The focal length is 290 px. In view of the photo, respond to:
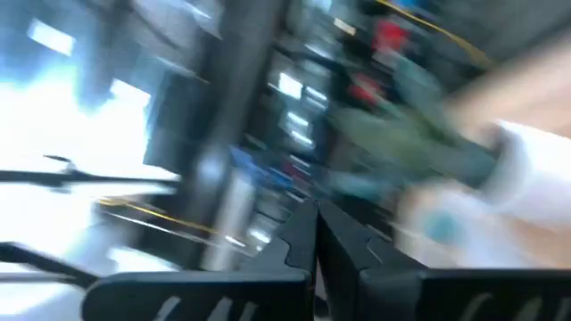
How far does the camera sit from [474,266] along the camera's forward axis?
0.390 metres

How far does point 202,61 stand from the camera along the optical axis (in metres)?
3.271

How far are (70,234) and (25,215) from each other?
1.300 ft

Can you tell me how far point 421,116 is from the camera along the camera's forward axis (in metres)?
0.297

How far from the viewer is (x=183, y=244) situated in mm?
3311

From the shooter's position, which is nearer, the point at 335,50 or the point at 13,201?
the point at 13,201

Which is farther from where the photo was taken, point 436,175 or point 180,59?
point 180,59

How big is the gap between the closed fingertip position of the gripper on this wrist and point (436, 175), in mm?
235

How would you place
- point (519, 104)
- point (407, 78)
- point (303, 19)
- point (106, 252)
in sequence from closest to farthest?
point (407, 78), point (519, 104), point (106, 252), point (303, 19)

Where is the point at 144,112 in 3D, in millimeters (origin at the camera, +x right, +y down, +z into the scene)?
(-1608, -529, 3138)

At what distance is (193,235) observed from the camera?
3.339 meters

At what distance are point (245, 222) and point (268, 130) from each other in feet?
3.585

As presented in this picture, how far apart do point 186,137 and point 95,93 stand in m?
1.010

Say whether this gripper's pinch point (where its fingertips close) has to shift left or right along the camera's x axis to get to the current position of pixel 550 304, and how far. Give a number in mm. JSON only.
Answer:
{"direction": "right", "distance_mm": 22}

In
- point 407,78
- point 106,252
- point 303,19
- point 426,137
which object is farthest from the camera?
point 303,19

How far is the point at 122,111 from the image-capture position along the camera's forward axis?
307.9 centimetres

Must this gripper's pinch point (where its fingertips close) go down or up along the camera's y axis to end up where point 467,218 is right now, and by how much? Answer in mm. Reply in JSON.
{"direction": "down", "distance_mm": 64}

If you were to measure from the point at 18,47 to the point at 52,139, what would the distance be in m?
0.910

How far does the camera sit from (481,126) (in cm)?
53.8

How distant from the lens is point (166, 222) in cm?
332.6

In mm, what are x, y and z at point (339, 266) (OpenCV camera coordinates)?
(12, 26, 72)

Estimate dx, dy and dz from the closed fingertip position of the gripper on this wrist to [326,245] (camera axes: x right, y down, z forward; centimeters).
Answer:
(0.0, 0.6, -2.4)

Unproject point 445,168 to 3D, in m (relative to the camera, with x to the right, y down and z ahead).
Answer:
(0.153, 0.007, 0.286)

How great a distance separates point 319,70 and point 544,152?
10.028ft

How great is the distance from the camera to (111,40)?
2.967 m

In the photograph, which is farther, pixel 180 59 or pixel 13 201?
pixel 180 59

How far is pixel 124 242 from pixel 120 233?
0.330 ft
